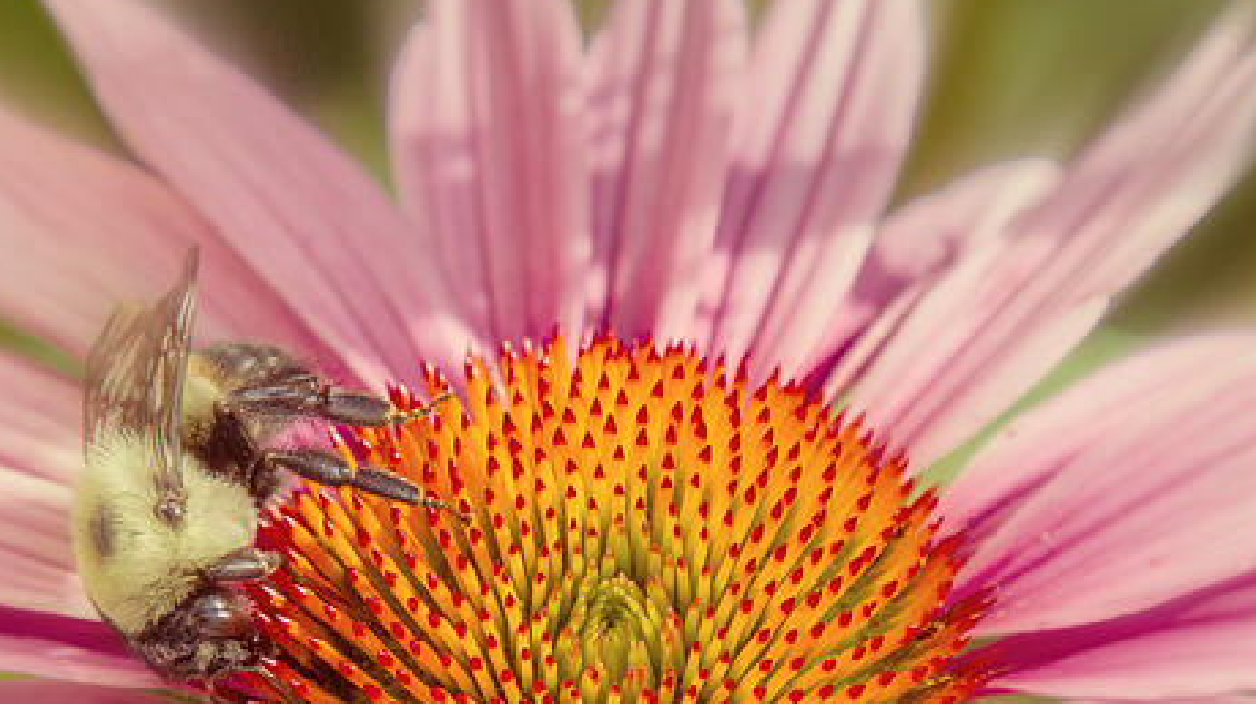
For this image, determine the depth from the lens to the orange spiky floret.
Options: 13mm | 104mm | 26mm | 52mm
104mm

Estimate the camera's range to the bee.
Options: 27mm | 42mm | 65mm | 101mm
101mm

